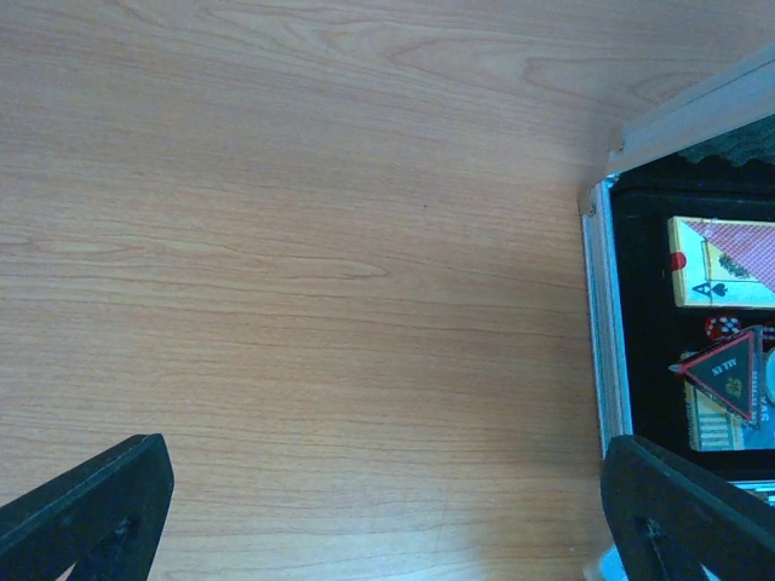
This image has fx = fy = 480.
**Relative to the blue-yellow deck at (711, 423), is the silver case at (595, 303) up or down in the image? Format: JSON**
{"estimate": "up"}

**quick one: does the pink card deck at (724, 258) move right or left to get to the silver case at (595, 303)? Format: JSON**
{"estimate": "left"}

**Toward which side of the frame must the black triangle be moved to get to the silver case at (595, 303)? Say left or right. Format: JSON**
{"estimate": "left"}

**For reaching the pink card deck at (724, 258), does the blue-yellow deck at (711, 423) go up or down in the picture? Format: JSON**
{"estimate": "up"}

